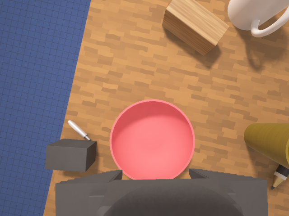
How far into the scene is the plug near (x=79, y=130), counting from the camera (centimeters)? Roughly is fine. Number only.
24

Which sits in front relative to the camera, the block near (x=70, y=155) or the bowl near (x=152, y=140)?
block

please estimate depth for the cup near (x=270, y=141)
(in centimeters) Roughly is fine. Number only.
19

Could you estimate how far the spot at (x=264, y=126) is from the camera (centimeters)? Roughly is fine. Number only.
22

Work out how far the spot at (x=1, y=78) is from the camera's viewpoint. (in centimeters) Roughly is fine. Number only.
116

